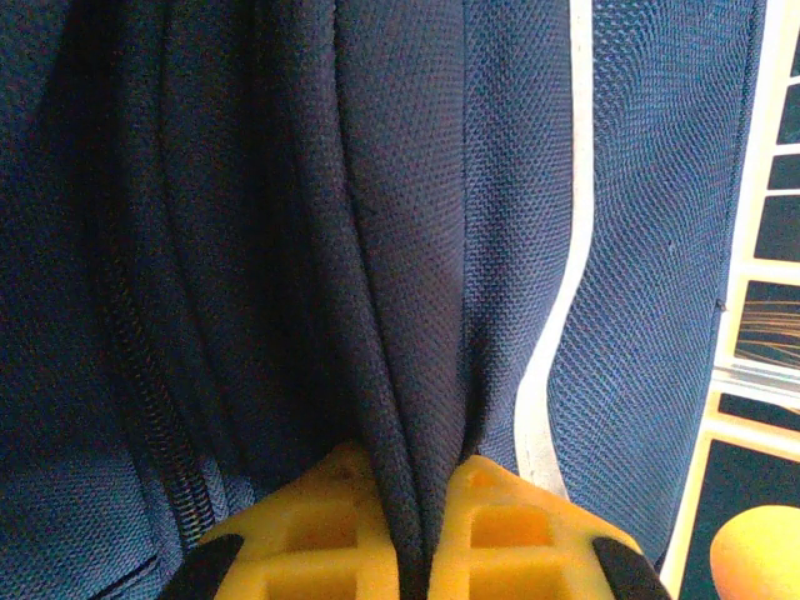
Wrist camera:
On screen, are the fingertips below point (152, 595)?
No.
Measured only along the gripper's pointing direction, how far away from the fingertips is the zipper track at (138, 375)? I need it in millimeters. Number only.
15
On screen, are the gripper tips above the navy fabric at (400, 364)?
No.
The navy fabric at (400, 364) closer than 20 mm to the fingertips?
No.
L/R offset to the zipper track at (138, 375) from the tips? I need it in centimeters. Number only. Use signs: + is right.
-5.5
